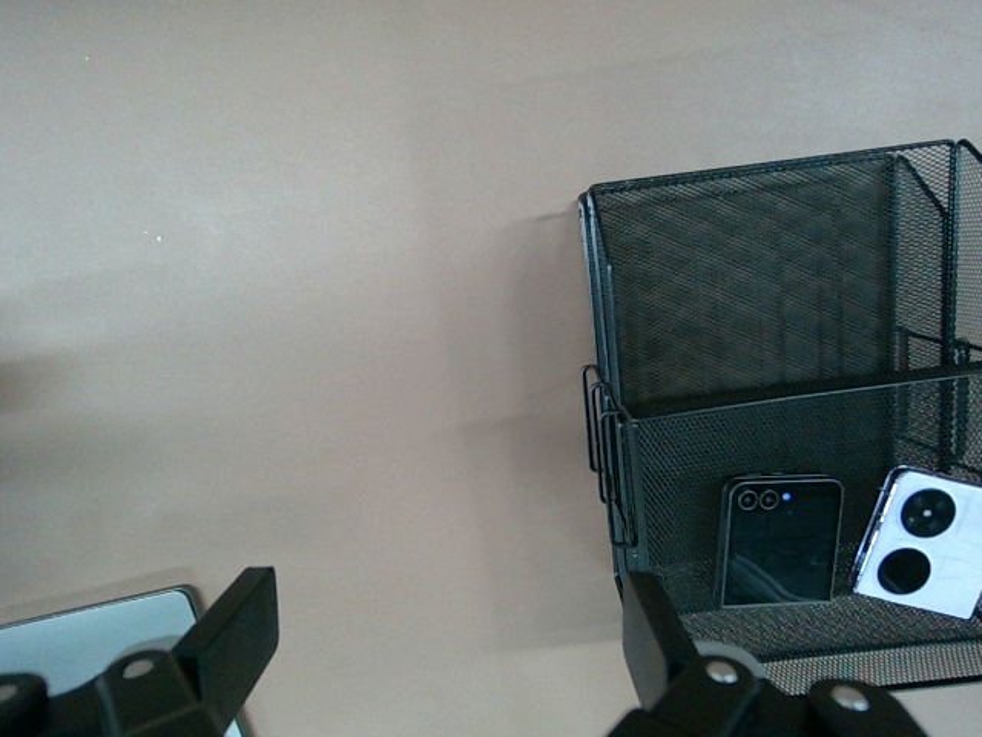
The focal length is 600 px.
The width of the small black phone is 7.3 cm.
The camera is separated from the small black phone by 37.3 cm.
